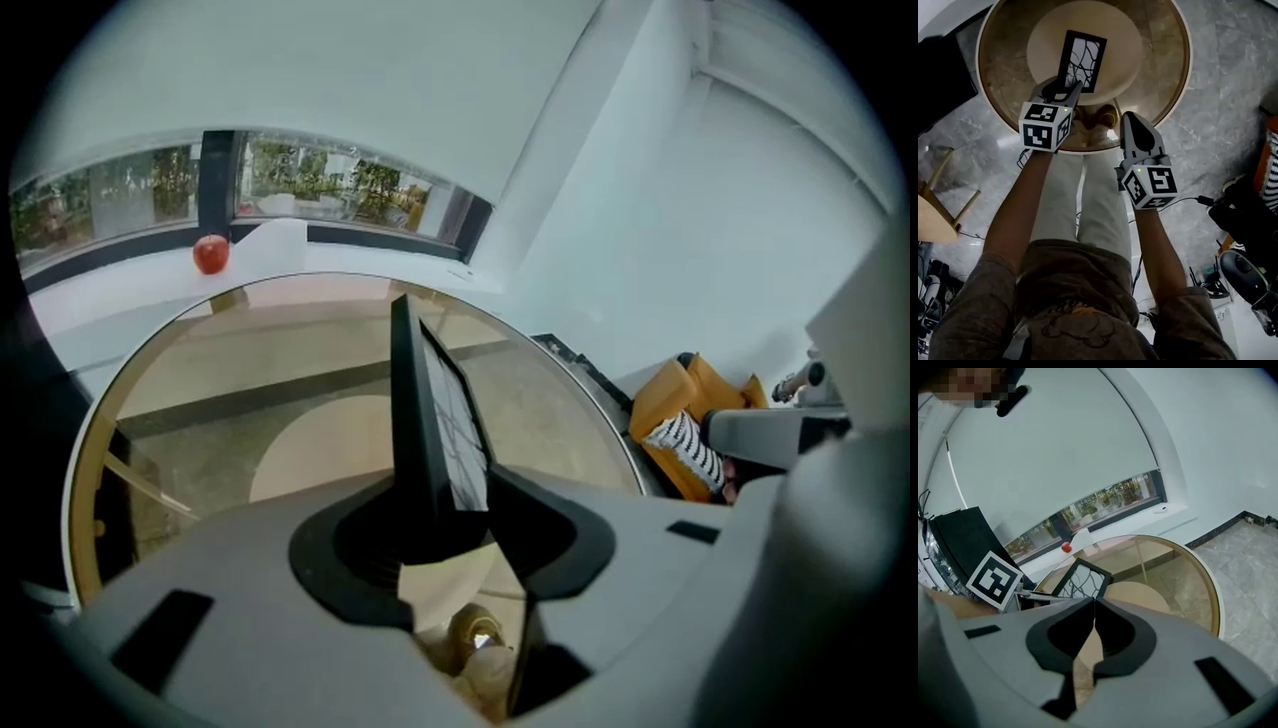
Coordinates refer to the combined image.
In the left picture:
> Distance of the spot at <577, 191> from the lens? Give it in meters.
Approximately 0.618 m
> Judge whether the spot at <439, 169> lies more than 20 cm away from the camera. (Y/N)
Y
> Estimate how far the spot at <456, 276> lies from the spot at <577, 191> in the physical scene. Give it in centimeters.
Approximately 57.9 cm
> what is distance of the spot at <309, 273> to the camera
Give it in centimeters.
Approximately 26.6 cm
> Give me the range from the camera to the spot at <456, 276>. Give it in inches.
Approximately 29.1 in
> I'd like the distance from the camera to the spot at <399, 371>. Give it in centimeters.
Approximately 10.8 cm
